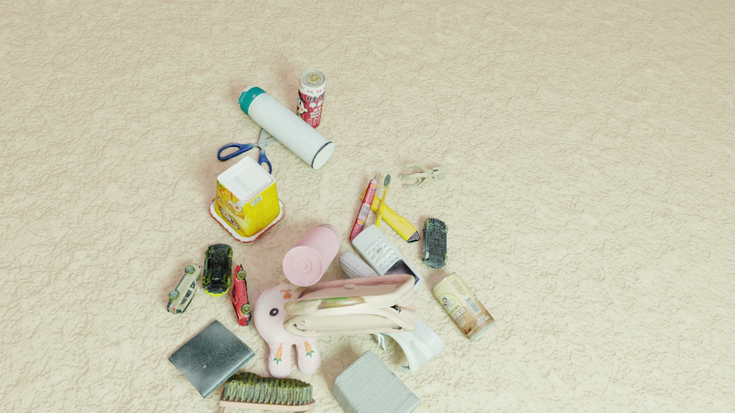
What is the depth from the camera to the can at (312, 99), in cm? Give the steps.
Edge pixels: (315, 69), (309, 125)
True size across the view ≈ 11.5 cm
Size in pixels = √((315 − 309)² + (125 − 69)²) = 56 px
Focal length ≈ 530 px
Distance = focal length × true size ÷ size in pixels = 530 × 11.5 ÷ 56 = 108.8 cm
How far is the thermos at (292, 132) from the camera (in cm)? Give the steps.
Edge pixels: (242, 92), (328, 160)
True size across the view ≈ 22.5 cm
Size in pixels = √((328 − 242)² + (160 − 92)²) = 110 px
Distance = focal length × true size ÷ size in pixels = 530 × 22.5 ÷ 110 = 108.4 cm
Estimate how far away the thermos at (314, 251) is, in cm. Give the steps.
Edge pixels: (337, 231), (288, 280)
True size across the view ≈ 11.8 cm
Size in pixels = √((337 − 288)² + (280 − 231)²) = 69 px
Distance = focal length × true size ÷ size in pixels = 530 × 11.8 ÷ 69 = 90.6 cm
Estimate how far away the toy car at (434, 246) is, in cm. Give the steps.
Edge pixels: (435, 218), (434, 268)
True size across the view ≈ 9.7 cm
Size in pixels = √((435 − 434)² + (268 − 218)²) = 50 px
Distance = focal length × true size ÷ size in pixels = 530 × 9.7 ÷ 50 = 102.8 cm
